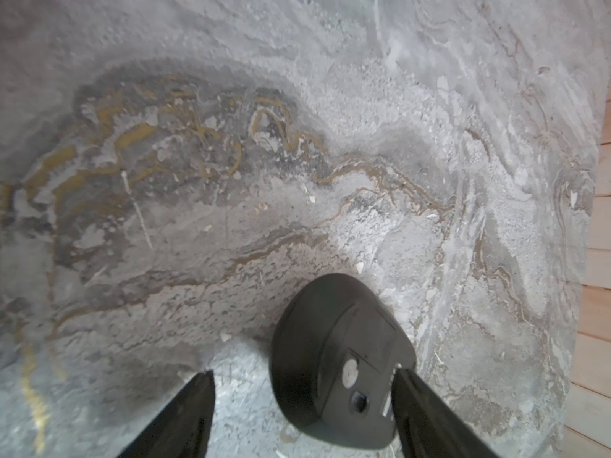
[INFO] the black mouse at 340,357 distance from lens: 9.8cm
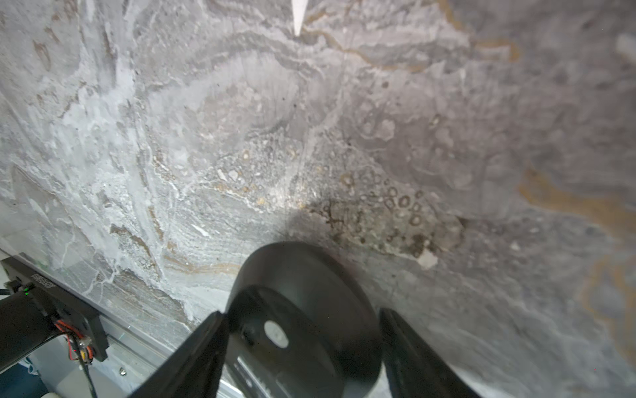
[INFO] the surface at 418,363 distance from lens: 6.5cm
